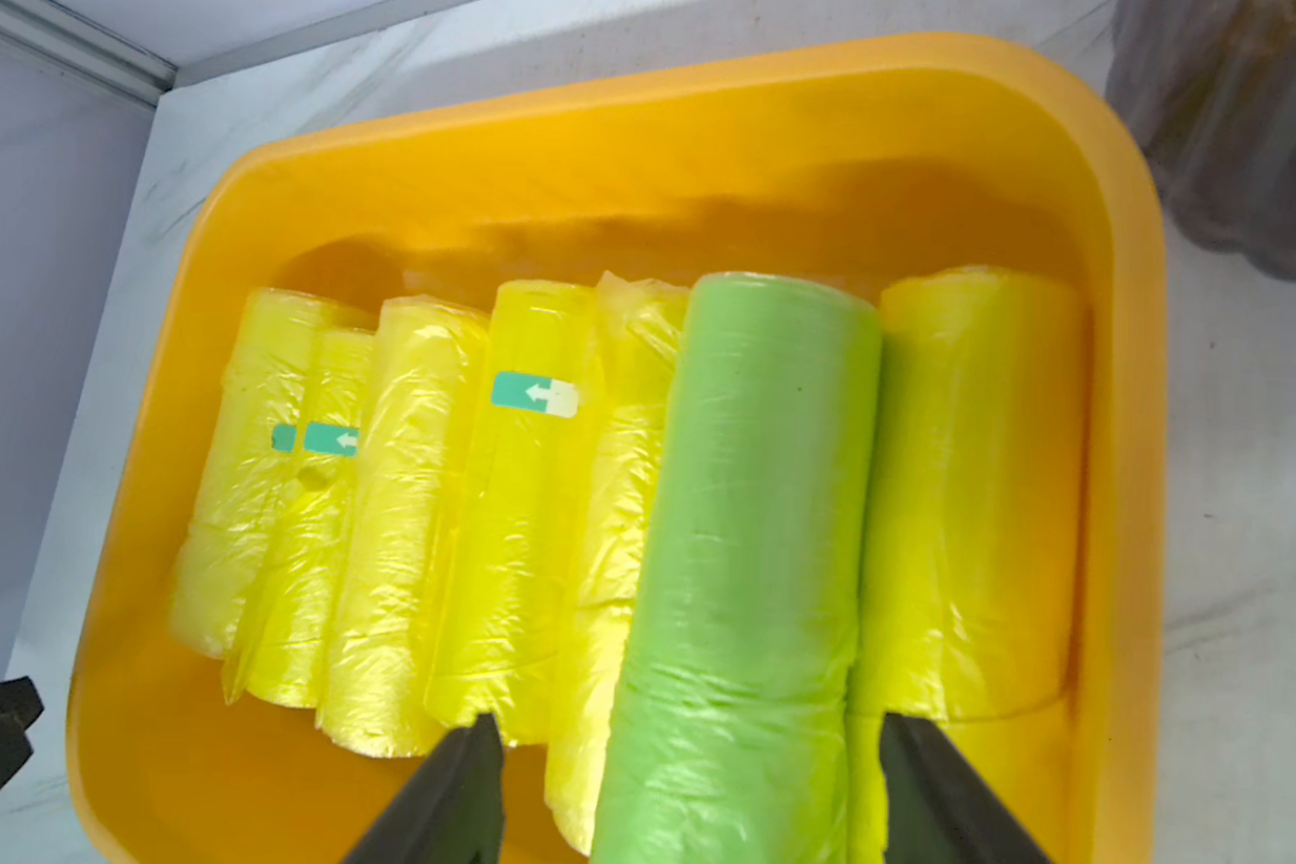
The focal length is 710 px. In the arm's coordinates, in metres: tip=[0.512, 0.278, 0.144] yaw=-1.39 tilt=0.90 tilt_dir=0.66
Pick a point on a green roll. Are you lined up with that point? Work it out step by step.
Green roll: pixel (745, 559)
Going straight down, the gripper lands at: (818, 715)
Error right in the image ≈ -0.010 m
Error up in the image ≈ 0.027 m
Image right, in the arm's axes = (cos(yaw), sin(yaw)) = (cos(-1.39), sin(-1.39)) = (0.180, -0.984)
Image up, in the arm's axes = (-sin(yaw), cos(yaw)) = (0.984, 0.180)
Move = error right * image right + error up * image up = -0.010 * (0.180, -0.984) + 0.027 * (0.984, 0.180) = (0.025, 0.015) m
Target = tip + move = (0.512, 0.278) + (0.025, 0.015) = (0.537, 0.293) m
Length of the move = sqrt(0.025^2 + 0.015^2) = 0.029 m
Lined up (within 0.02 m)? 0.029 >= 0.02, so no
